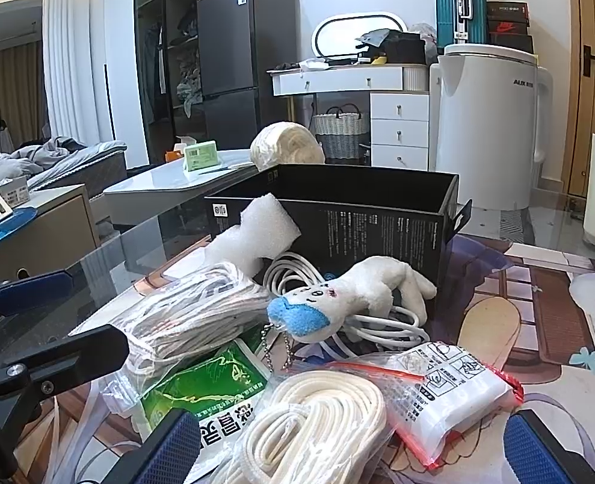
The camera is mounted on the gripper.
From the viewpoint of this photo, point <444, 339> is 20.9 cm away.
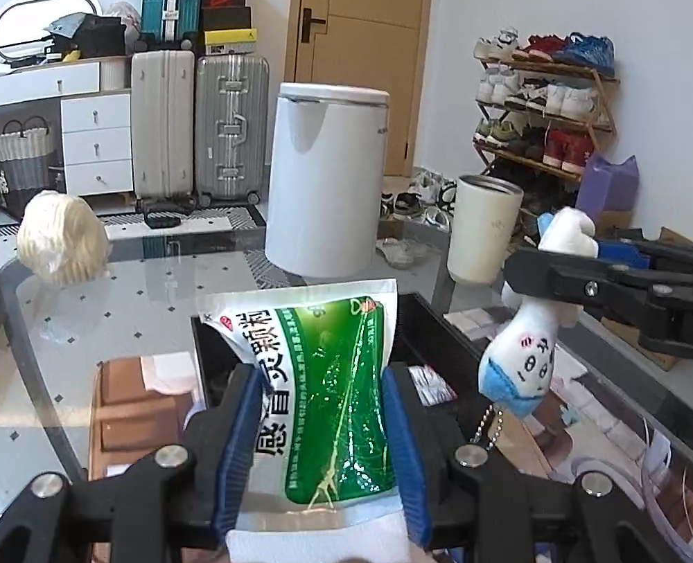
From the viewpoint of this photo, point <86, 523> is 6.0 cm away.
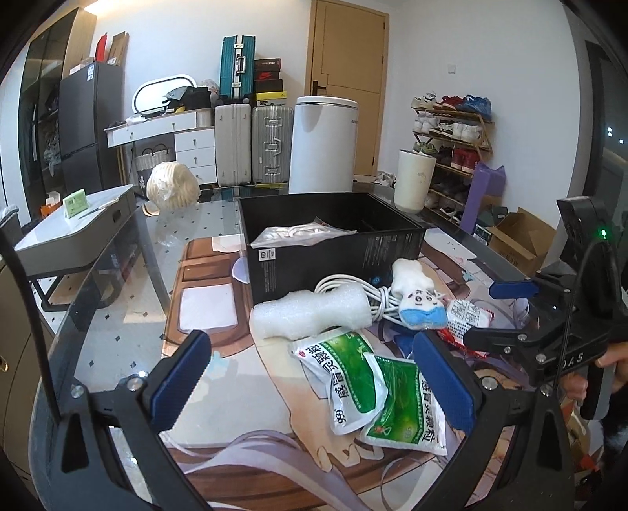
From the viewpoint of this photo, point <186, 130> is 152.9 cm away.
